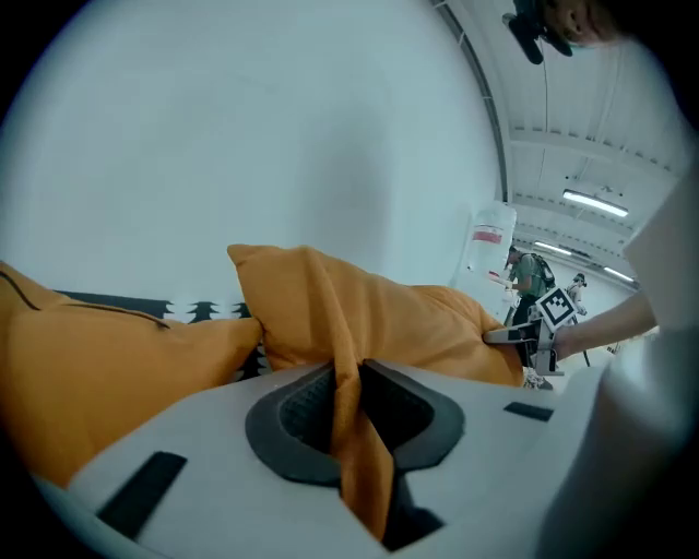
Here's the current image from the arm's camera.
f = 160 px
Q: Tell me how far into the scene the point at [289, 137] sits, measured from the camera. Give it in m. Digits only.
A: 0.219
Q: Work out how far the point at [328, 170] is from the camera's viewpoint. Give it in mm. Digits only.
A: 286
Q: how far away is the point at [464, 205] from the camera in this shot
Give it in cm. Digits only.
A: 83.0
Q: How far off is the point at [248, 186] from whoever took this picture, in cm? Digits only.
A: 20.9
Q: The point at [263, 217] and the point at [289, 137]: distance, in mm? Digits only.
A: 149
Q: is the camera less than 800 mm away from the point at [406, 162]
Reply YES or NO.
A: YES
